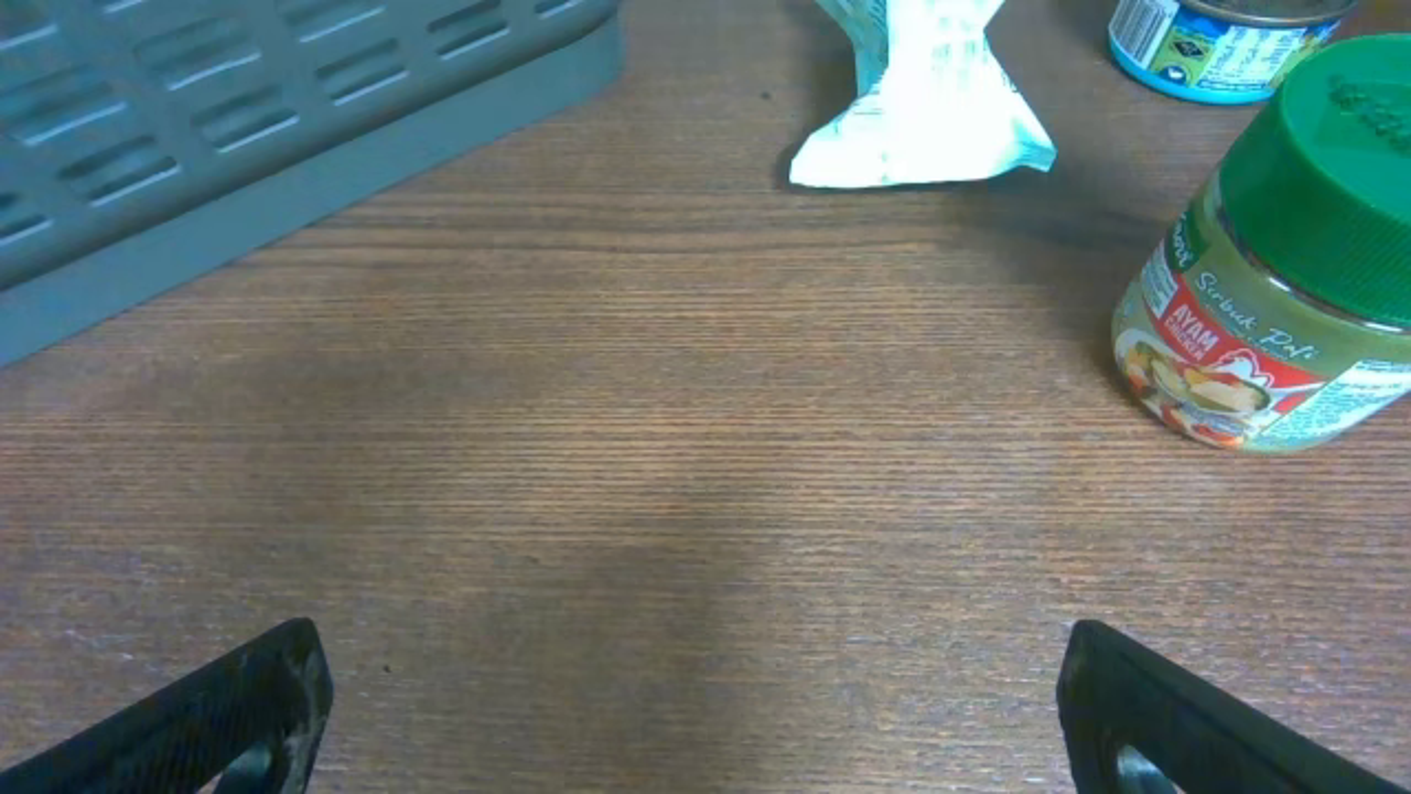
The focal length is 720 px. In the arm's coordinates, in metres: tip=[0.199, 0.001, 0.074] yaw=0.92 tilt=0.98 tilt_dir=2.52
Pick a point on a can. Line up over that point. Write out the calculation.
Can: pixel (1213, 51)
Where the gripper would land: (714, 733)
Gap right in the picture ≈ 0.184 m
Gap up in the picture ≈ 0.223 m
Picture right, in the arm's axes = (cos(yaw), sin(yaw)) = (cos(0.92), sin(0.92)) = (0.606, 0.796)
Picture up, in the arm's axes = (-sin(yaw), cos(yaw)) = (-0.796, 0.606)
Move = gap right × picture right + gap up × picture up = 0.184 × (0.606, 0.796) + 0.223 × (-0.796, 0.606) = (-0.066, 0.282) m
Target = tip + move = (0.199, 0.001) + (-0.066, 0.282) = (0.133, 0.283) m
Length of the move = √((-0.066)² + 0.282²) = 0.290 m
Lined up already (within 0.02 m)? 0.290 ≥ 0.02, so no
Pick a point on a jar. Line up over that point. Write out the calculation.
Jar: pixel (1262, 320)
Where the gripper would land: (714, 733)
Gap right in the picture ≈ 0.126 m
Gap up in the picture ≈ 0.080 m
Picture right, in the arm's axes = (cos(yaw), sin(yaw)) = (cos(0.92), sin(0.92)) = (0.606, 0.796)
Picture up, in the arm's axes = (-sin(yaw), cos(yaw)) = (-0.796, 0.606)
Move = gap right × picture right + gap up × picture up = 0.126 × (0.606, 0.796) + 0.080 × (-0.796, 0.606) = (0.013, 0.149) m
Target = tip + move = (0.199, 0.001) + (0.013, 0.149) = (0.212, 0.150) m
Length of the move = √(0.013² + 0.149²) = 0.150 m
Lined up already (within 0.02 m)? 0.150 ≥ 0.02, so no
